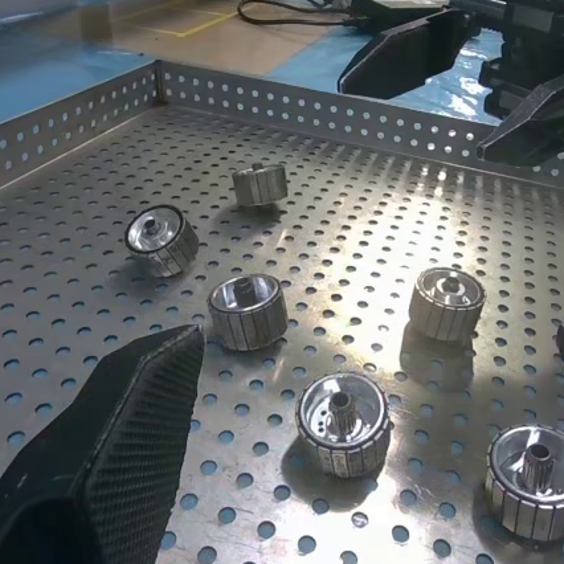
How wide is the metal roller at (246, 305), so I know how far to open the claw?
3.4 cm

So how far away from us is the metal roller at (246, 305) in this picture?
24.5 cm

